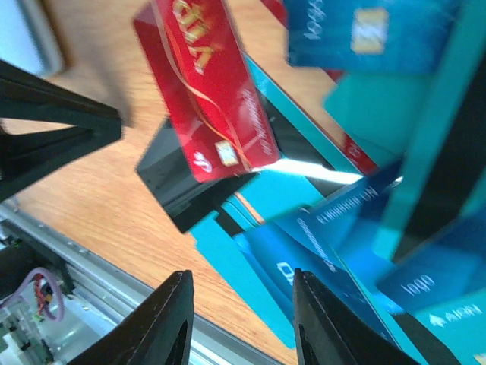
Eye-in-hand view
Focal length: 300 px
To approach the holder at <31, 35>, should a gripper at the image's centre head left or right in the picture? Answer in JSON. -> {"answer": "left"}
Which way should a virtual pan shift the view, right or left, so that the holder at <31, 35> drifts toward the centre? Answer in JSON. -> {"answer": "left"}
